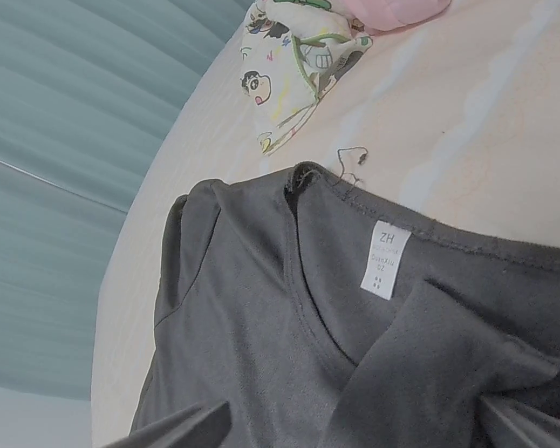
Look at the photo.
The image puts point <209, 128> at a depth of 0.495 meters.
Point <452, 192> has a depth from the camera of 0.107 meters.
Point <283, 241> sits 0.178 meters from the camera.
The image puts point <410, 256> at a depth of 0.107 meters.
